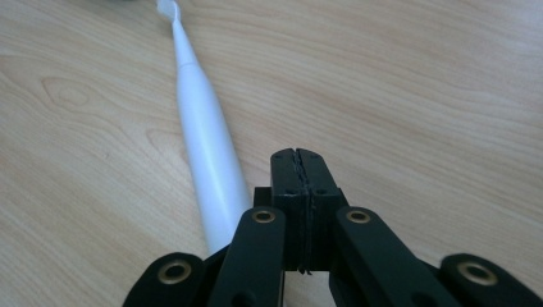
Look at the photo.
range to the toothbrush at [209, 147] = 14 cm.
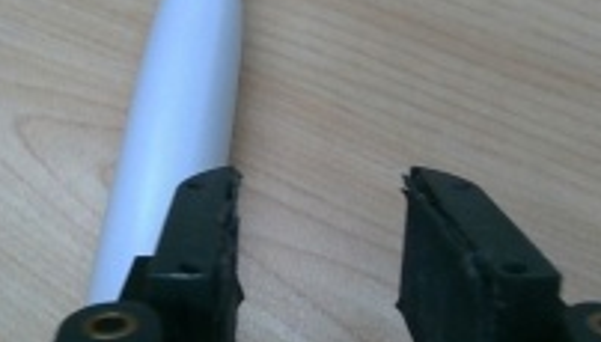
range to the toothbrush at [180, 75] = 15 cm.
